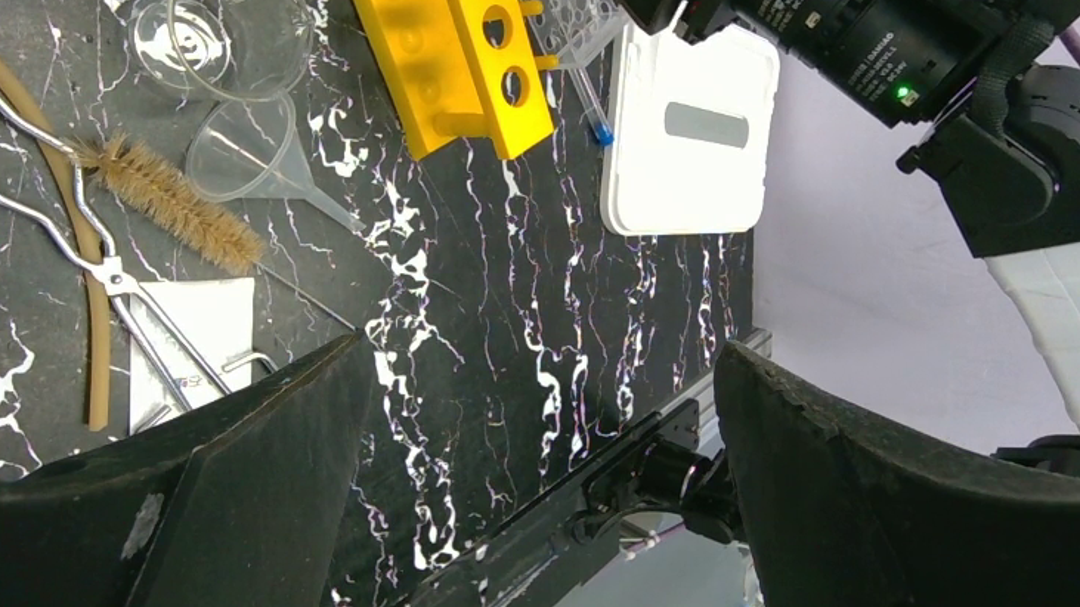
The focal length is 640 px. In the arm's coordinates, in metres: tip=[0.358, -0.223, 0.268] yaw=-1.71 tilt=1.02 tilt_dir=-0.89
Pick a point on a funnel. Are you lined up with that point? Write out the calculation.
Funnel: at (244, 157)
Where the gripper would land, going straight down: (178, 235)
Error right in the picture: about 0.038 m
Error up in the picture: about 0.036 m
Picture right, in the arm's axes = (cos(yaw), sin(yaw)) = (cos(-1.71), sin(-1.71)) = (-0.139, -0.990)
Picture up, in the arm's axes = (-sin(yaw), cos(yaw)) = (0.990, -0.139)
Move = error right * picture right + error up * picture up = 0.038 * (-0.139, -0.990) + 0.036 * (0.990, -0.139) = (0.030, -0.043) m
Target = tip + move = (0.358, -0.223) + (0.030, -0.043) = (0.388, -0.266) m
Distance to move = sqrt(0.030^2 + (-0.043)^2) = 0.052 m
Lined up (within 0.02 m)? 0.052 >= 0.02, so no
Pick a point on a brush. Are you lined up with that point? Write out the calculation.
Brush: at (135, 173)
Where the gripper would land, going straight down: (178, 235)
Error right in the picture: about -0.015 m
Error up in the picture: about 0.030 m
Picture right, in the arm's axes = (cos(yaw), sin(yaw)) = (cos(-1.71), sin(-1.71)) = (-0.139, -0.990)
Picture up, in the arm's axes = (-sin(yaw), cos(yaw)) = (0.990, -0.139)
Move = error right * picture right + error up * picture up = -0.015 * (-0.139, -0.990) + 0.030 * (0.990, -0.139) = (0.032, 0.011) m
Target = tip + move = (0.358, -0.223) + (0.032, 0.011) = (0.390, -0.212) m
Distance to move = sqrt(0.032^2 + 0.011^2) = 0.034 m
Lined up (within 0.02 m)? 0.034 >= 0.02, so no
